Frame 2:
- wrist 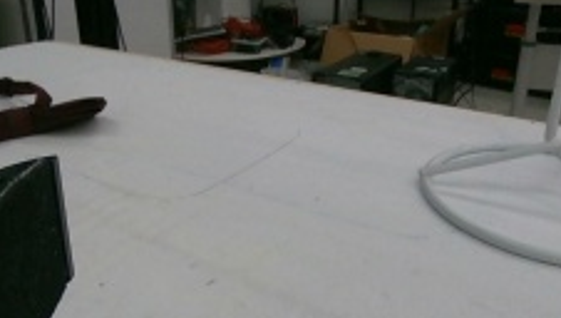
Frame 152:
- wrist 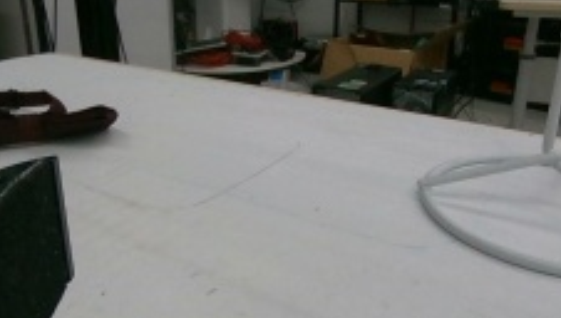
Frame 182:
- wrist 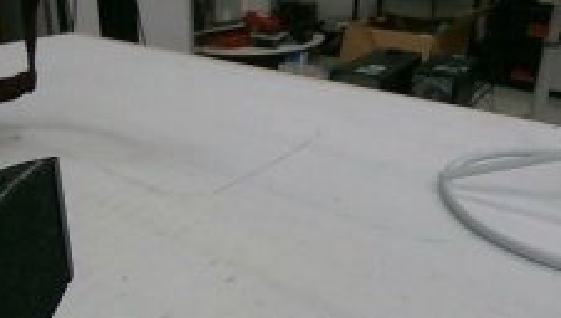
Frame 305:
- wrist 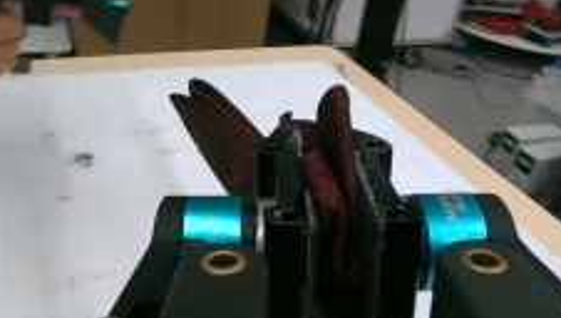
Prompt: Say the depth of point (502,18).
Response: 2898 mm.

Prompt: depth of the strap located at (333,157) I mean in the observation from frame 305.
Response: 104 mm.

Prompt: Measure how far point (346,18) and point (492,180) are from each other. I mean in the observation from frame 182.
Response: 3451 mm.

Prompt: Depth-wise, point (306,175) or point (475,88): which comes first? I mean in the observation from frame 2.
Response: Point (306,175).

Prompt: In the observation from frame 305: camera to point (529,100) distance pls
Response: 2479 mm.

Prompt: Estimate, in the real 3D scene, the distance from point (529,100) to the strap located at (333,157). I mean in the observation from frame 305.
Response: 2639 mm.

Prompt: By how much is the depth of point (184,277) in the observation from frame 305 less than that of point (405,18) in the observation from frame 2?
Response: 3195 mm.

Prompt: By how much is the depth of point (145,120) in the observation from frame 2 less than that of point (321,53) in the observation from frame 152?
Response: 3016 mm.

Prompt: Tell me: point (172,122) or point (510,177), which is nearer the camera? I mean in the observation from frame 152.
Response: Point (510,177).

